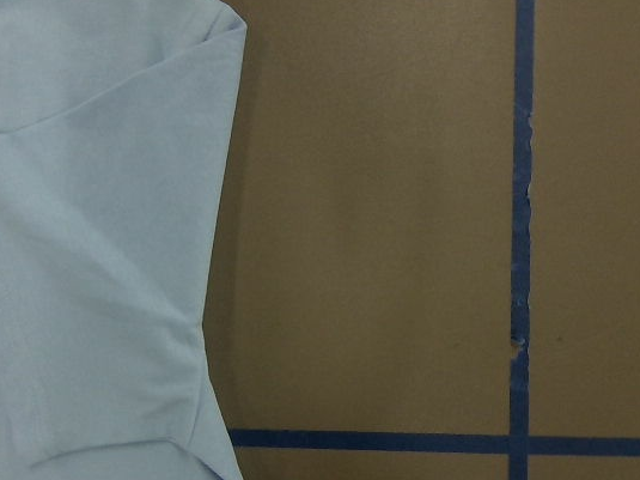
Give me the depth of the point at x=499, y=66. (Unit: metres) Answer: 0.304
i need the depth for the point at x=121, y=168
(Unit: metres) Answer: 0.302
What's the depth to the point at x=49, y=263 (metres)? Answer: 0.300
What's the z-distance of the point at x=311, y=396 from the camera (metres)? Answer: 0.297
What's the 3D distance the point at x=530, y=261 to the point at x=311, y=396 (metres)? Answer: 0.138
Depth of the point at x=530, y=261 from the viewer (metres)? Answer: 0.299
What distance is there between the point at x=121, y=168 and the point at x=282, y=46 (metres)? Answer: 0.111
